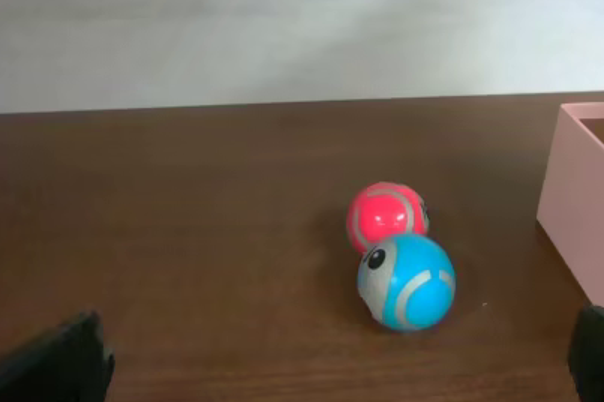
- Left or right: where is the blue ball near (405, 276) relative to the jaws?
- Right.
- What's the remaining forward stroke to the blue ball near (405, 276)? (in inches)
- 5.8 inches.
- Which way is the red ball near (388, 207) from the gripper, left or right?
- Right.
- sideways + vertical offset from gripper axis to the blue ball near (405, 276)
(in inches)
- 1.4 inches right and 4.2 inches down.
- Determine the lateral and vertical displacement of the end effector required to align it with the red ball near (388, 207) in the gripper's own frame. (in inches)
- 1.2 inches right and 4.0 inches down.
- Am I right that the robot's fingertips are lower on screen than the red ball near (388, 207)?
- Yes.
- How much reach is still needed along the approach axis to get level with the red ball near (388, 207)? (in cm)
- 21.3 centimeters.
